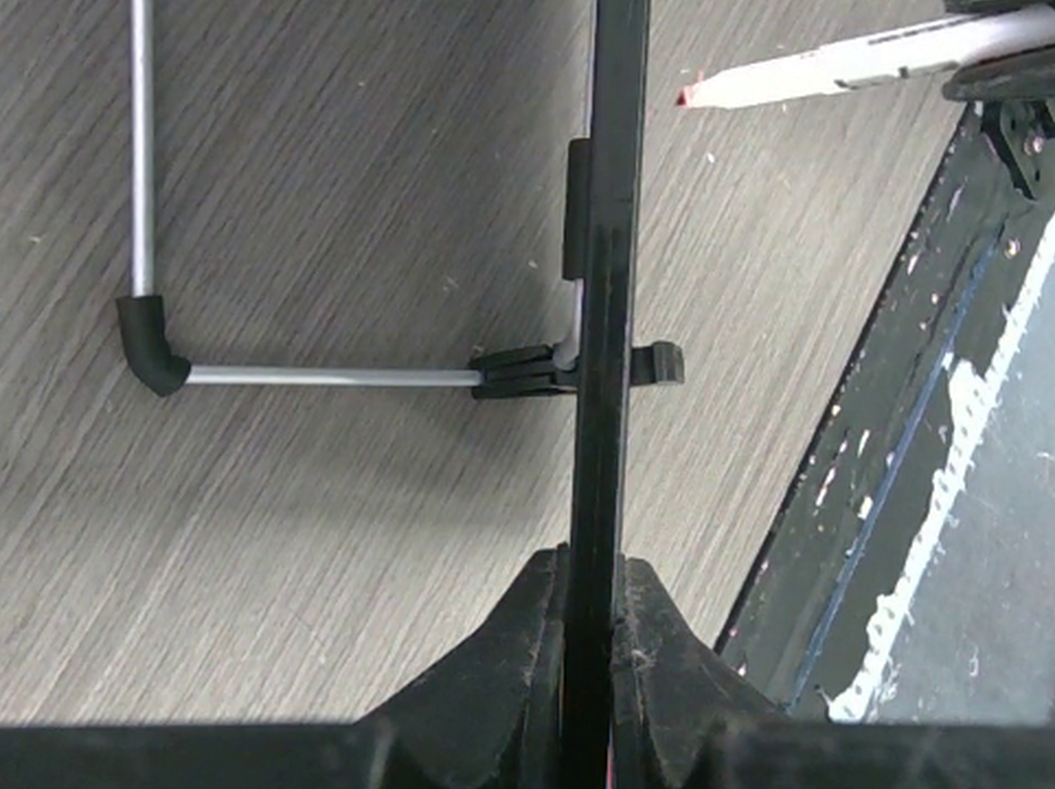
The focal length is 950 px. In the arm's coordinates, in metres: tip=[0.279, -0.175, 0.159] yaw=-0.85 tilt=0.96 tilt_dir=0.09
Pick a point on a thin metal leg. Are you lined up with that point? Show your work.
Thin metal leg: at (141, 147)
Where the gripper would land if lowered straight down: (244, 463)
Offset right in the image ≈ -0.022 m
Offset up in the image ≈ 0.082 m
Image right, in the arm's axes = (cos(yaw), sin(yaw)) = (cos(-0.85), sin(-0.85)) = (0.660, -0.751)
Image up, in the arm's axes = (-sin(yaw), cos(yaw)) = (0.751, 0.660)
Move = offset right × image right + offset up × image up = -0.022 × (0.660, -0.751) + 0.082 × (0.751, 0.660) = (0.047, 0.071) m
New position = tip + move = (0.279, -0.175) + (0.047, 0.071) = (0.326, -0.104) m
Length of the move = √(0.047² + 0.071²) = 0.085 m
Lined up (within 0.02 m)? 0.085 ≥ 0.02, so no
